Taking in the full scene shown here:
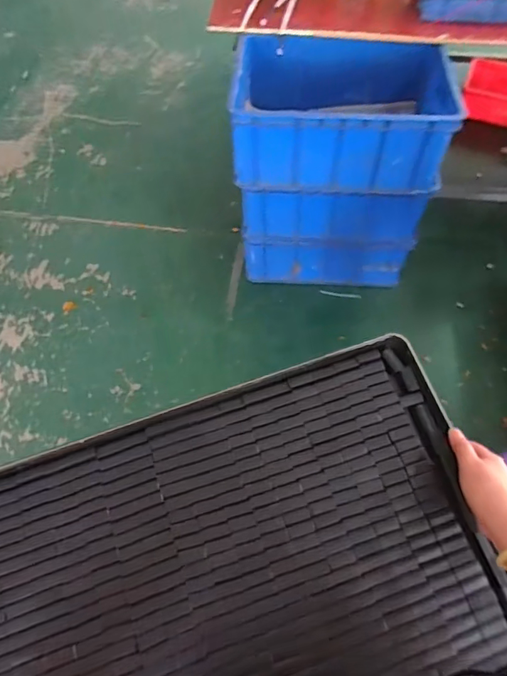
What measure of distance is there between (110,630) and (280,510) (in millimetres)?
220

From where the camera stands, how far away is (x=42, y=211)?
78.29 inches

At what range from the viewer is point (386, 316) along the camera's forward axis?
161.4cm

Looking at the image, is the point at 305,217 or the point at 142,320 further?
the point at 142,320

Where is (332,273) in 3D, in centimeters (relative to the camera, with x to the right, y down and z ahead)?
(28.2, -22.8, 167.4)

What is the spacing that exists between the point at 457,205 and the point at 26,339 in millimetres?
1600

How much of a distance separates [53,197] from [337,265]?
1.26m

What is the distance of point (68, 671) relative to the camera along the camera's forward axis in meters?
0.48

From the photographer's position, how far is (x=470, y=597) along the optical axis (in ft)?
1.74

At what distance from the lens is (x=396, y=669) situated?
503 mm

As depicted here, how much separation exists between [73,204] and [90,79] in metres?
0.92

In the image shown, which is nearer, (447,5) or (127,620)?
(127,620)

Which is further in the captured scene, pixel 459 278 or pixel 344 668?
pixel 459 278

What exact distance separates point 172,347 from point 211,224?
1.895 ft

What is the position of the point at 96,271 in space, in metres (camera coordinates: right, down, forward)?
(-0.602, -0.255, 1.814)

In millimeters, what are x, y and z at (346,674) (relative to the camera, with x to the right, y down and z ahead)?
(98, 354, 497)

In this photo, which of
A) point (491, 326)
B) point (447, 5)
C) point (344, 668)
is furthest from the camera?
point (491, 326)

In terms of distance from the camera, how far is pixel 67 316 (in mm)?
1713

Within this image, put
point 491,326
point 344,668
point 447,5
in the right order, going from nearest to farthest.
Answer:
point 344,668
point 447,5
point 491,326

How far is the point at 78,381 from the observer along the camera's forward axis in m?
1.58

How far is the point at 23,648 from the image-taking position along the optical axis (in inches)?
19.47

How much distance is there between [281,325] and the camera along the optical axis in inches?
65.46

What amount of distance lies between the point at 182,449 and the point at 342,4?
5.176 ft
